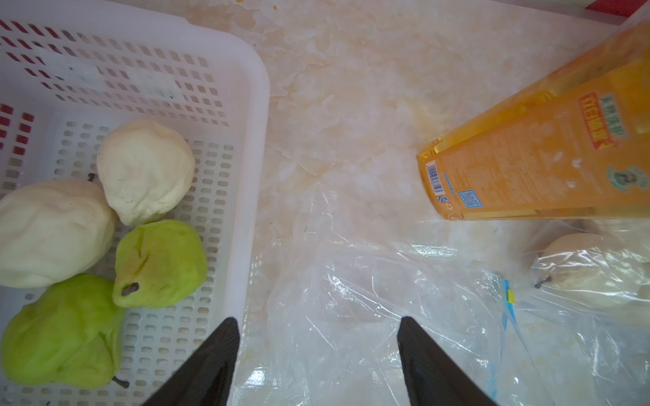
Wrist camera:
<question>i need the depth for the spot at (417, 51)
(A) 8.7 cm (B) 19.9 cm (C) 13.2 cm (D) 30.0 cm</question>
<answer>(D) 30.0 cm</answer>
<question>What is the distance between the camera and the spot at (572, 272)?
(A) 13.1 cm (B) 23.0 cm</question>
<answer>(B) 23.0 cm</answer>
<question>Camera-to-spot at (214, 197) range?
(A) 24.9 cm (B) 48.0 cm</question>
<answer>(A) 24.9 cm</answer>
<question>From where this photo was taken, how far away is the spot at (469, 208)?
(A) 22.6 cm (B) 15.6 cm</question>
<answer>(A) 22.6 cm</answer>
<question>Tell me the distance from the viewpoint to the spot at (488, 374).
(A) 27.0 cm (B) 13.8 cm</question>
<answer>(A) 27.0 cm</answer>
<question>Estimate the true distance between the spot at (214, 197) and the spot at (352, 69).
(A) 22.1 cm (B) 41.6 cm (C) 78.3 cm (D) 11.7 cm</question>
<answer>(A) 22.1 cm</answer>
